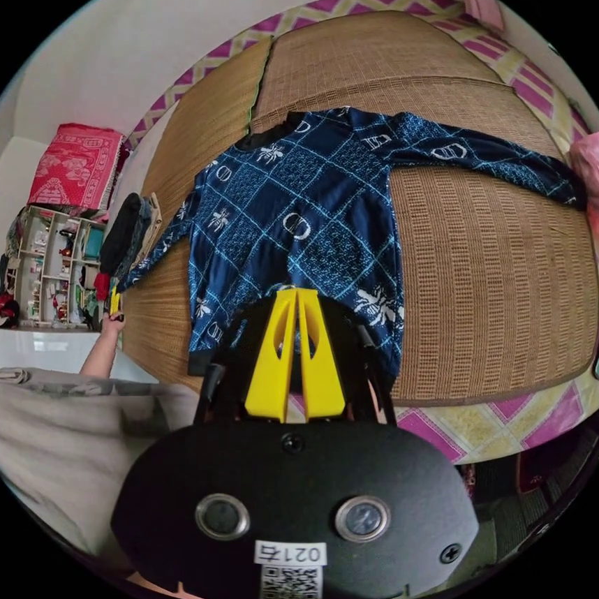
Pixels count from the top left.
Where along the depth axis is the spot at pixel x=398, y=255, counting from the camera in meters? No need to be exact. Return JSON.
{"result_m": 0.29}
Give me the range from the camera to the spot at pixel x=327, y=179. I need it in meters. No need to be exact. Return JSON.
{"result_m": 0.34}
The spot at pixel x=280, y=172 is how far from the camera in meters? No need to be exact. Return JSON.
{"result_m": 0.40}
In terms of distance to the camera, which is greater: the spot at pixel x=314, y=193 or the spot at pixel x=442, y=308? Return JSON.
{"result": "spot at pixel x=314, y=193"}
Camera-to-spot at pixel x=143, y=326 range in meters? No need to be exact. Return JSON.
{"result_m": 0.68}
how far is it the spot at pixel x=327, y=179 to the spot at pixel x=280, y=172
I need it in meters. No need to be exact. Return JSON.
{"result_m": 0.13}
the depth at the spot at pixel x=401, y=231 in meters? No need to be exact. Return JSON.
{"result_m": 0.29}
